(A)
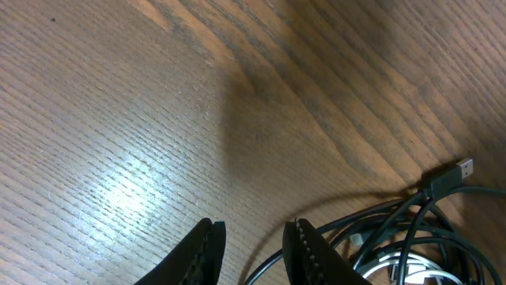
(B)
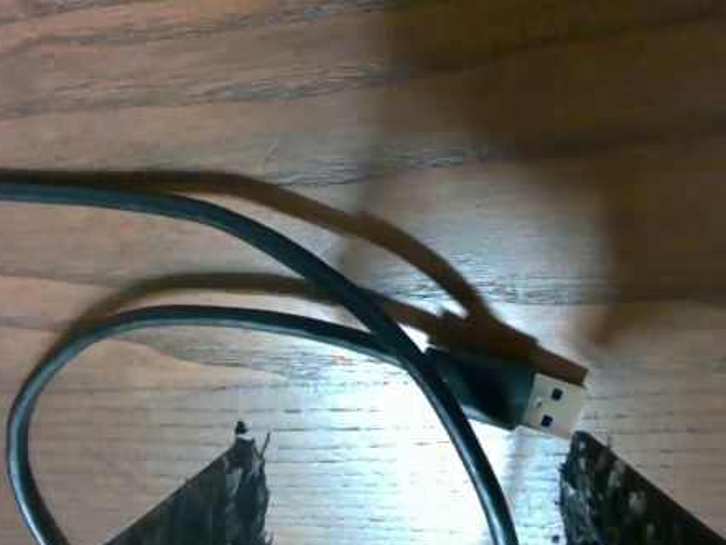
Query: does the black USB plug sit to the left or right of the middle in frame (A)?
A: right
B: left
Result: A
